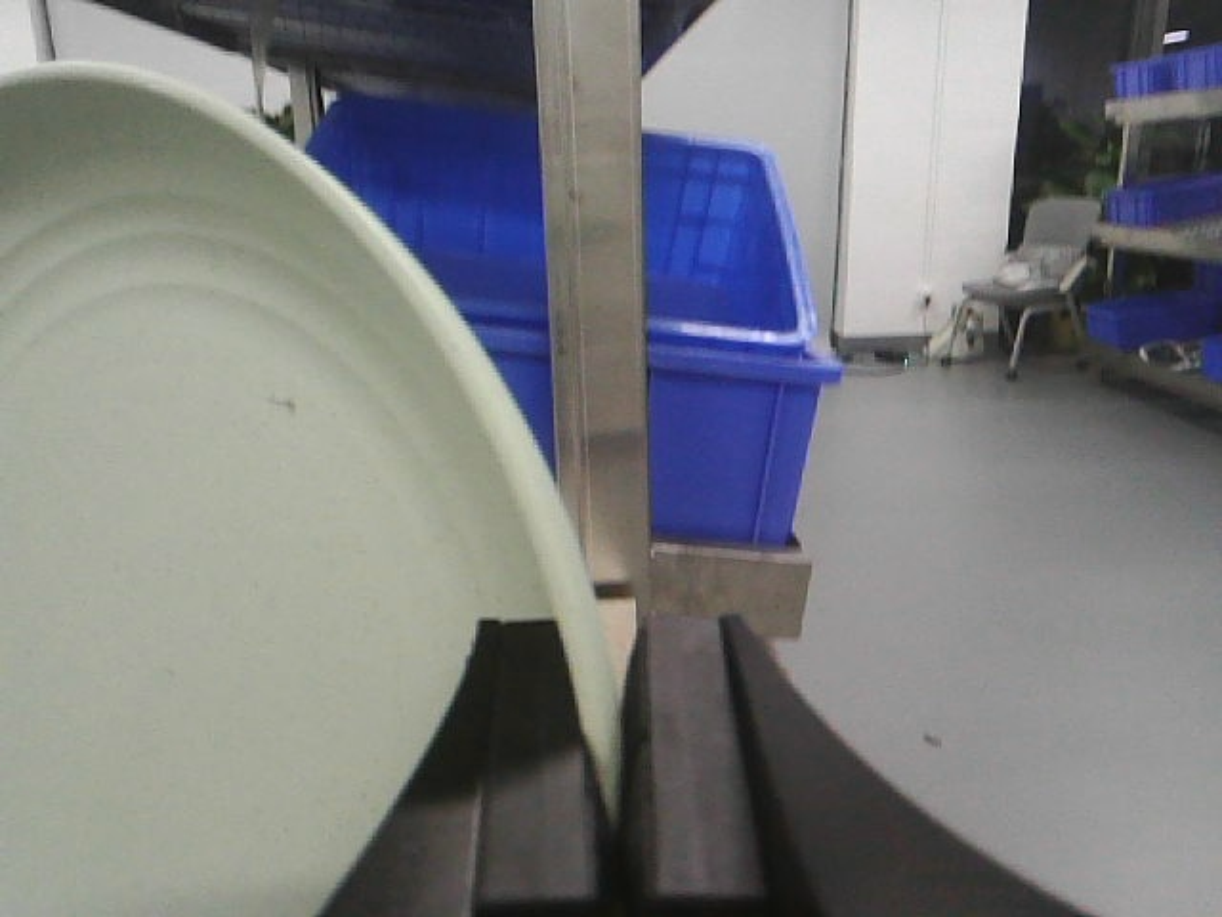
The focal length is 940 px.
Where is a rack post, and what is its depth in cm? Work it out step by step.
Position in the image: (594, 287)
Edges: (550, 308), (643, 304)
Span in pixels = √((643 - 550)² + (308 - 304)²) = 93 px
Actual span ≈ 6.1 cm
Depth = focal length × actual span / span in pixels = 940 × 6.1 / 93 = 61.7 cm
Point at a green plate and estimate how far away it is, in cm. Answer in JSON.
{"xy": [231, 537], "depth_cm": 15.3}
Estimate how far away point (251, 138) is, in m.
0.127
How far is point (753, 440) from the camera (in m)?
0.714
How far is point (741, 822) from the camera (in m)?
0.079
